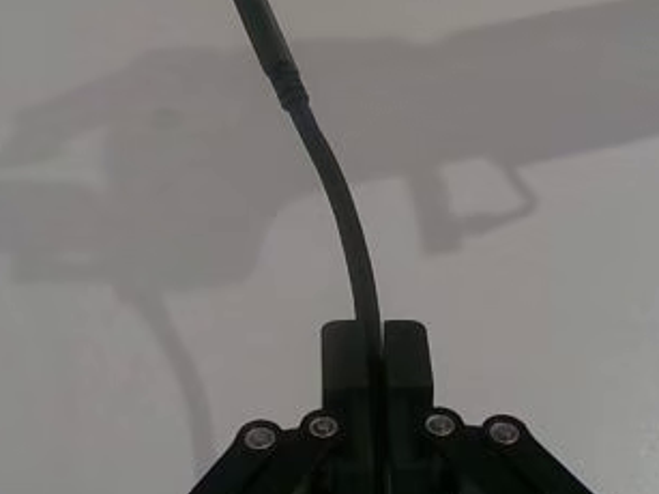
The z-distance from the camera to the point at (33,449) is 24 cm.
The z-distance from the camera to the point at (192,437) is 24 cm.
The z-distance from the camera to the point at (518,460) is 14 cm.
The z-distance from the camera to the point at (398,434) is 15 cm.
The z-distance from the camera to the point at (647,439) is 24 cm.
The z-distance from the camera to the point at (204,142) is 29 cm.
